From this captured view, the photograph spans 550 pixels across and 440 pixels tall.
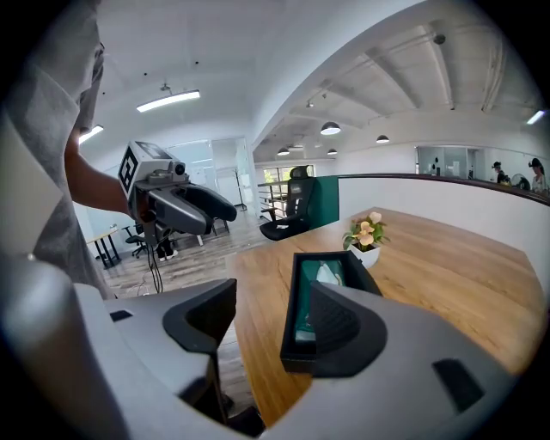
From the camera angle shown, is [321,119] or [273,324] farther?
[321,119]

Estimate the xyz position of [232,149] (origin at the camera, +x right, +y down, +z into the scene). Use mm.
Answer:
(-1441, -2251, 3913)

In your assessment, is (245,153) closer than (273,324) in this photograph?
No

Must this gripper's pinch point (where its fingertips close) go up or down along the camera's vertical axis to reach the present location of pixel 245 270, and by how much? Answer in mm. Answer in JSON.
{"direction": "down", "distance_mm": 114}

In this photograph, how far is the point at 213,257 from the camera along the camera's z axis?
1951 mm

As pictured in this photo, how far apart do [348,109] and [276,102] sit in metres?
3.855

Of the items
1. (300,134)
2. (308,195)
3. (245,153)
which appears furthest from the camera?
(300,134)

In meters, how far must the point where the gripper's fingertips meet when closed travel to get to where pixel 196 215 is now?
0.104

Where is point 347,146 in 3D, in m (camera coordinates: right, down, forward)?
(3.765, -3.740, 5.816)

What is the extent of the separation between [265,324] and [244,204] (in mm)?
5246

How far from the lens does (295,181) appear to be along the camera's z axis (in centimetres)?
173.9

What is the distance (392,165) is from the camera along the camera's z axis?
4.367m

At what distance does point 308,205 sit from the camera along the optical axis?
5.355ft

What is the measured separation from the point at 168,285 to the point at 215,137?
340.2cm

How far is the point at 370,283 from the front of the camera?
0.564 ft

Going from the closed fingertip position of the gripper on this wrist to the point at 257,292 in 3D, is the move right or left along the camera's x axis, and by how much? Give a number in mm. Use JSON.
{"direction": "left", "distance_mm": 39}

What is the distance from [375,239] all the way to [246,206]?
16.876 ft

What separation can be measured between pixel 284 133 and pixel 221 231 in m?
5.123

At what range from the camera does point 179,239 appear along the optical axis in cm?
287.9

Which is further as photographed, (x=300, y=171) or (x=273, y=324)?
(x=300, y=171)

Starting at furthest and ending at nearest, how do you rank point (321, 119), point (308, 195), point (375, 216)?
1. point (321, 119)
2. point (308, 195)
3. point (375, 216)

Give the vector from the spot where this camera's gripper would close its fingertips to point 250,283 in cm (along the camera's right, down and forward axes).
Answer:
(-6.3, 12.8, 22.6)

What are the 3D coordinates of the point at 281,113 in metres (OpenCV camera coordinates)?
(0.095, -1.776, 1.872)

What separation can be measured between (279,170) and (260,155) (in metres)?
1.133

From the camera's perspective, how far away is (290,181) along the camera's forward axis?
183.0 centimetres

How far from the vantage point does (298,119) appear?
14.672 feet

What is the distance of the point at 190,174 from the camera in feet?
9.473
